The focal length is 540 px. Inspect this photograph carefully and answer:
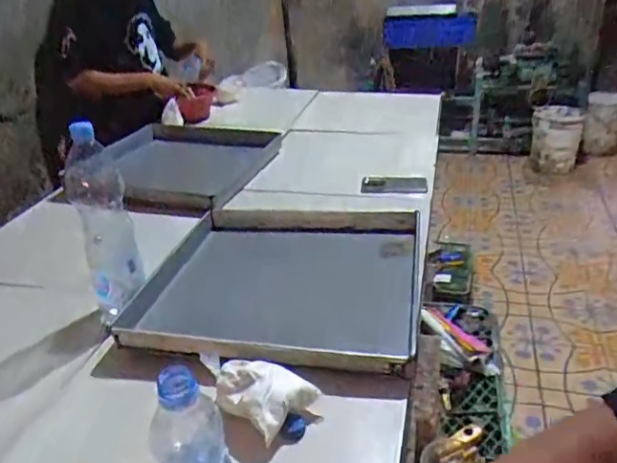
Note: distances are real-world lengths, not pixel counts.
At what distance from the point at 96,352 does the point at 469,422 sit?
62.1cm

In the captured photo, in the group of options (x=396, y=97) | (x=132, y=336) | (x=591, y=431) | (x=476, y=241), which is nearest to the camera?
(x=591, y=431)

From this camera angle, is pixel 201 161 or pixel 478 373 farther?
pixel 201 161

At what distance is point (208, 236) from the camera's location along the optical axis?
125.7 centimetres

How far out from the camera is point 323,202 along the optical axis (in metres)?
1.353

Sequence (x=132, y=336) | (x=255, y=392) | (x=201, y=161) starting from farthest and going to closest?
(x=201, y=161) > (x=132, y=336) > (x=255, y=392)

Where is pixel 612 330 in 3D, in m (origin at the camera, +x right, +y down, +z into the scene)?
(1.302, 0.424, 2.293)

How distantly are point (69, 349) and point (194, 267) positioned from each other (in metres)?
0.476

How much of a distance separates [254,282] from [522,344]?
131.3cm

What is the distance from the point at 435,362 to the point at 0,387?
722 mm

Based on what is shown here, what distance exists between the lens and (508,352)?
6.944 feet

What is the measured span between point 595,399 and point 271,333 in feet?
4.213

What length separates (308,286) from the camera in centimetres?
134.9

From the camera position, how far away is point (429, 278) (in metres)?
2.339

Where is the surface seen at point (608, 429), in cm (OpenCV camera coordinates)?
(21.2, 14.0, 37.7)

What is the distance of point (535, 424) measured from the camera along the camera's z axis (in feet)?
5.756

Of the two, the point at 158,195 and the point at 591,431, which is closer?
the point at 591,431

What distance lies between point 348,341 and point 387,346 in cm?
10.7

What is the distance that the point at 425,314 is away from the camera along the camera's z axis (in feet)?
3.536

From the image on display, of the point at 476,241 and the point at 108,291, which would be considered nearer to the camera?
the point at 108,291

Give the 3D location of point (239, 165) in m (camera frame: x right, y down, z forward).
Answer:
(-0.210, -0.203, 1.635)

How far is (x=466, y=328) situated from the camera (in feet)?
3.661

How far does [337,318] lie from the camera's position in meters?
1.414
